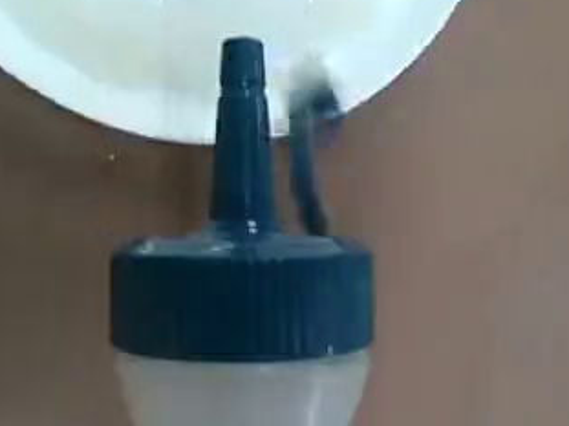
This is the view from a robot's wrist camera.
* **the spot at pixel (450, 392) camera distance:** 11.4 inches
* **closer to viewer the spot at pixel (41, 214) vs the spot at pixel (566, 368):** the spot at pixel (41, 214)
* **the spot at pixel (511, 207) depth:** 11.1 inches
